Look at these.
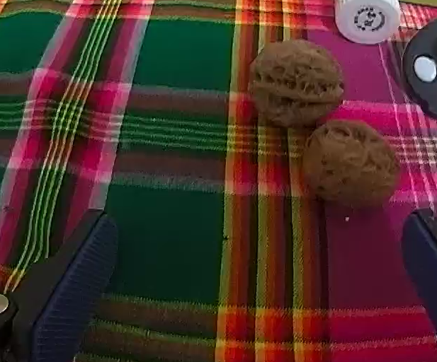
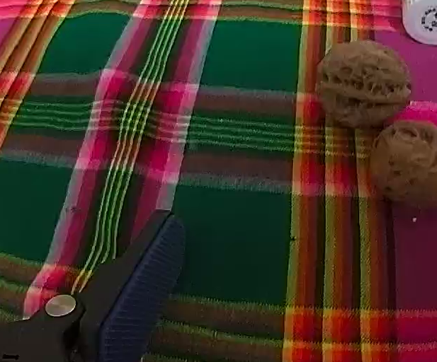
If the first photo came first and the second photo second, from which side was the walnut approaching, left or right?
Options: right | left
left
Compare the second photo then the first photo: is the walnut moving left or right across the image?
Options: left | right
left
